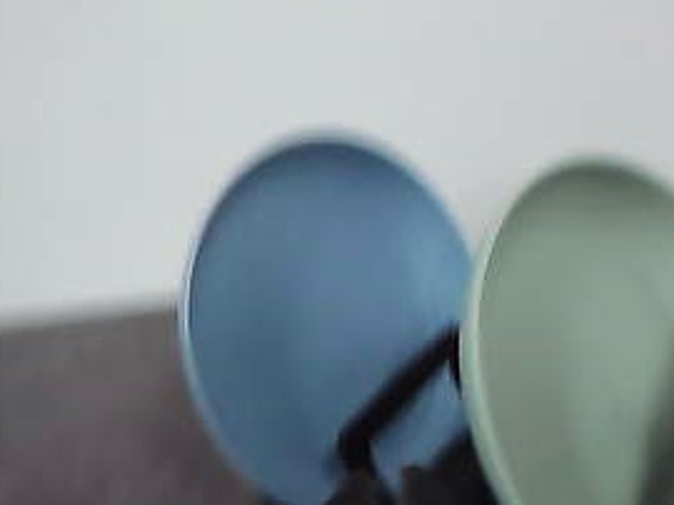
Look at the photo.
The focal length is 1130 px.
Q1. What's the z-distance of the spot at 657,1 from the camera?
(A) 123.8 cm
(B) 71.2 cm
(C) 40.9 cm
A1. (B)

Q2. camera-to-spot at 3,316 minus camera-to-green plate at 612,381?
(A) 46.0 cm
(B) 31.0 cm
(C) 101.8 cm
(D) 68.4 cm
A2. (A)

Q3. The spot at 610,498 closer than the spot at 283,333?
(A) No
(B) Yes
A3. (B)

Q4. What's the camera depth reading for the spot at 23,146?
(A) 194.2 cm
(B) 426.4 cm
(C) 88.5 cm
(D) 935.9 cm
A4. (C)

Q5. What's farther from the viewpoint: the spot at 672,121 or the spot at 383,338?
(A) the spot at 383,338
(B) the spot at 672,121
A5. (B)

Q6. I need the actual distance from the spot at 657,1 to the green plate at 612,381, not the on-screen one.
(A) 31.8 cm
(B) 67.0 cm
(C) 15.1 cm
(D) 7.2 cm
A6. (A)

